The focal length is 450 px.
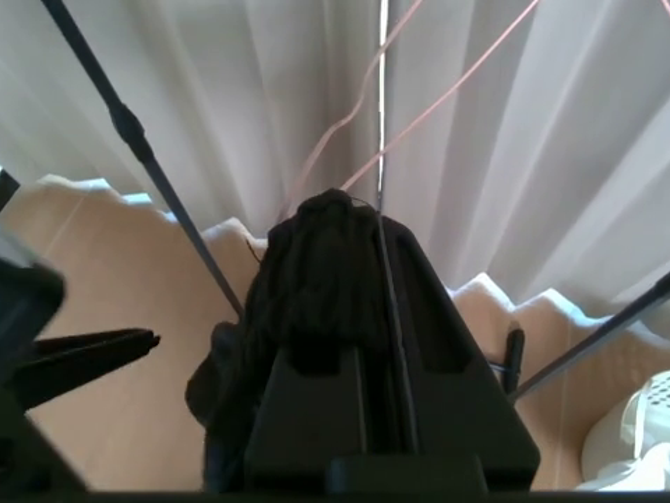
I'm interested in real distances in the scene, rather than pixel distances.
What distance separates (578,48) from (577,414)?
0.953 metres

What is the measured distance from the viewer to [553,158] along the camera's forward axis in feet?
2.734

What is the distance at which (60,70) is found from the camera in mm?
1019

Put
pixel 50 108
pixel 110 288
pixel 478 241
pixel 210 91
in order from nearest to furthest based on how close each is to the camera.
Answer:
pixel 210 91 → pixel 478 241 → pixel 50 108 → pixel 110 288

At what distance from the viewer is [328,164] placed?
1.024m

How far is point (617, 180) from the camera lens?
2.503ft

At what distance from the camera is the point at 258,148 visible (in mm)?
994

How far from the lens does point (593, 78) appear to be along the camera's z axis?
0.669 metres

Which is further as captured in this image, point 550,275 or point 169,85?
point 550,275

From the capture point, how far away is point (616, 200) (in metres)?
0.848

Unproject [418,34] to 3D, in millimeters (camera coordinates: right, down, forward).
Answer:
(118, -306, 641)

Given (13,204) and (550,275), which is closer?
(550,275)

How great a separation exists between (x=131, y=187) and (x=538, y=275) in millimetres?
1303

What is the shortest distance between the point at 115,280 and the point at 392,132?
111.3cm

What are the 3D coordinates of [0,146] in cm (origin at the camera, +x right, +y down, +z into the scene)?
(-111.6, -35.2, 148.9)

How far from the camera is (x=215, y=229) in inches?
59.18

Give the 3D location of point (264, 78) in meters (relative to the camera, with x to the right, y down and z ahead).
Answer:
(-0.121, -0.299, 0.785)

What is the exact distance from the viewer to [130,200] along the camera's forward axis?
1.643 m

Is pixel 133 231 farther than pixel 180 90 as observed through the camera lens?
Yes

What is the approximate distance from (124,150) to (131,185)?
28.4 centimetres

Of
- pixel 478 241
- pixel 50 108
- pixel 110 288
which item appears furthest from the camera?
pixel 110 288

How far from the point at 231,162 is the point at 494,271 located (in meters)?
0.749

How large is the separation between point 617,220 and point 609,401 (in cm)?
54.7
